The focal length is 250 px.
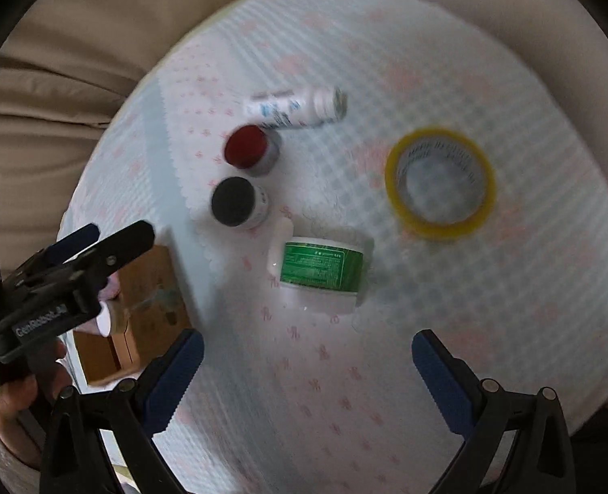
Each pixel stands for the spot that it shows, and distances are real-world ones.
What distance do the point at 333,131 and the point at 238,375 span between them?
0.31 m

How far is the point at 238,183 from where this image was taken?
0.814 ft

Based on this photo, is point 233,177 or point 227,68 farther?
point 227,68

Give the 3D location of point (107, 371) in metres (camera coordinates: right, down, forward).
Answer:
(-0.430, 0.260, 0.357)

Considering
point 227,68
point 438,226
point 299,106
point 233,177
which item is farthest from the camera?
point 227,68

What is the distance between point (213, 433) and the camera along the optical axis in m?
0.28

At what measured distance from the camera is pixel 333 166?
249mm

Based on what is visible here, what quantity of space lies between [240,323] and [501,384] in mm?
299

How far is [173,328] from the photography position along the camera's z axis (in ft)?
0.93

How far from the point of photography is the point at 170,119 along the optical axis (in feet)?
1.24

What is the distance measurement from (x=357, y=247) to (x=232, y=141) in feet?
0.60

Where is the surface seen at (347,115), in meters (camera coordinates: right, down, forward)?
(0.047, -0.146, 0.244)

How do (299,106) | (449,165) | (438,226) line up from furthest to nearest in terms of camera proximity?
(299,106) > (449,165) > (438,226)

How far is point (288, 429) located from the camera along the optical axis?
0.24 m

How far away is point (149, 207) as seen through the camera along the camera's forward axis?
37.1 cm

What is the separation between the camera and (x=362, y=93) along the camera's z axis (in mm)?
237

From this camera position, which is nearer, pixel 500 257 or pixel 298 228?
pixel 500 257

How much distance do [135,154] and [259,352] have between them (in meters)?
0.48

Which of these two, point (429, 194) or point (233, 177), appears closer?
point (429, 194)

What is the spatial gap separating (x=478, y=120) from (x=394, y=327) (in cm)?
23.1

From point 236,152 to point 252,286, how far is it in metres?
0.15

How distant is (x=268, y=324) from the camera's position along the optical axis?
263mm

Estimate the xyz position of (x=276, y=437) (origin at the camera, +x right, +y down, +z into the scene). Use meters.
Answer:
(-0.036, 0.237, 0.242)
